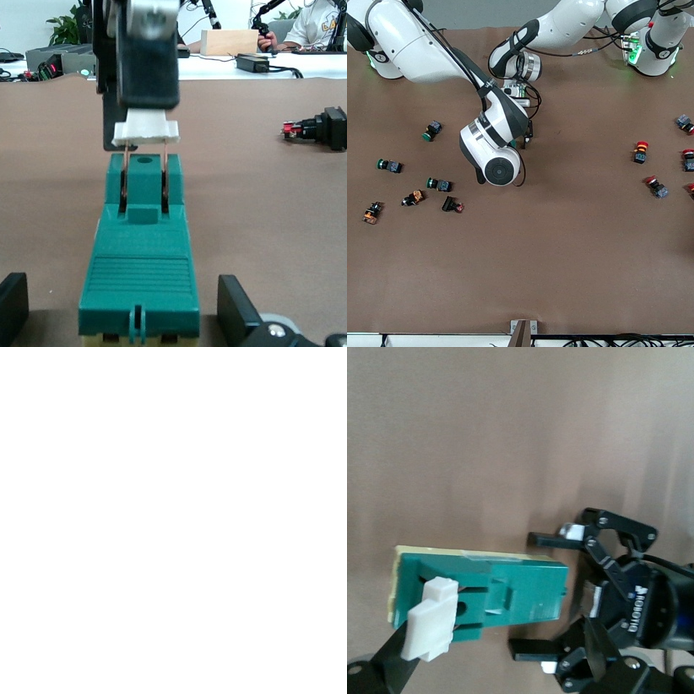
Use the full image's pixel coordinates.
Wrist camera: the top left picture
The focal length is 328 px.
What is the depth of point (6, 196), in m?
0.249
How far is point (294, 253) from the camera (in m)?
0.186
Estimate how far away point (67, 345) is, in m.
0.134
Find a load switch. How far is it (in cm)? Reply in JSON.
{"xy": [138, 276], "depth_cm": 12.8}
